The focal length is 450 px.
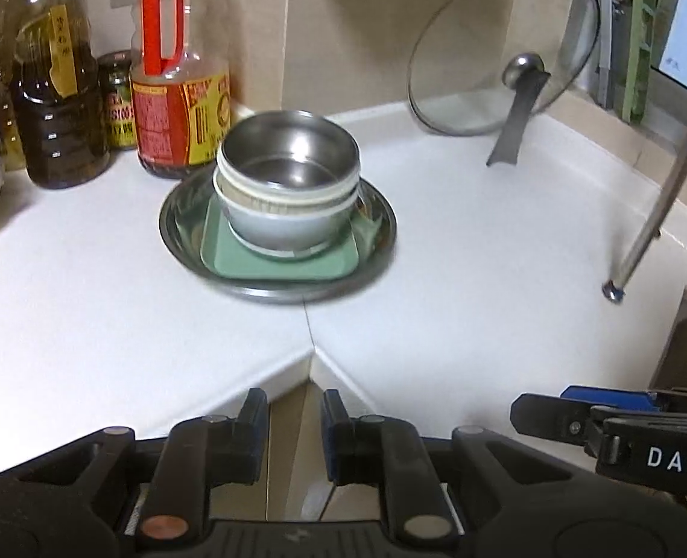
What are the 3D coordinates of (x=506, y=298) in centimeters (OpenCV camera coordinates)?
(15.9, 1.8, 41.8)

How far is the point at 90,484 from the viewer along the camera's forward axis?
6.4cm

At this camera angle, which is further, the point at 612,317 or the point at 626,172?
the point at 626,172

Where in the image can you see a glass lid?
[502, 46]

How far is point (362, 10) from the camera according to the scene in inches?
17.68

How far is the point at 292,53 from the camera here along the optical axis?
42.9cm

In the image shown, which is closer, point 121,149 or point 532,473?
point 532,473

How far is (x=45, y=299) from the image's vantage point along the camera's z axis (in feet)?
1.087

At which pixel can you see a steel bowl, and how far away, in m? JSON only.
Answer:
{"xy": [289, 161], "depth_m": 0.390}

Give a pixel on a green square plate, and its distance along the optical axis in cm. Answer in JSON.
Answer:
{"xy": [248, 266], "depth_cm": 38.7}

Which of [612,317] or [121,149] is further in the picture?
[121,149]

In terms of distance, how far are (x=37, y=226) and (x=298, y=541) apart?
476 mm

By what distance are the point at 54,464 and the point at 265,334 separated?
0.896ft

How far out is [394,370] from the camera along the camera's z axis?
1.107 ft

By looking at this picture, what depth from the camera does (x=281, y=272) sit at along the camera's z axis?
1.264ft

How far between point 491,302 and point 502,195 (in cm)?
21.8

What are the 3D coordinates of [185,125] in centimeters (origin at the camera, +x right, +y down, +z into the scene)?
(-16.3, -16.3, 43.6)

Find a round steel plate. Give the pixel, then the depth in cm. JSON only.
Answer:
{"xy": [182, 233], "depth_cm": 38.1}

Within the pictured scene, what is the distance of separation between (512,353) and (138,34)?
0.472 m

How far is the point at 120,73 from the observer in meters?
0.452

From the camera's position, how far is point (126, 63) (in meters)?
0.448
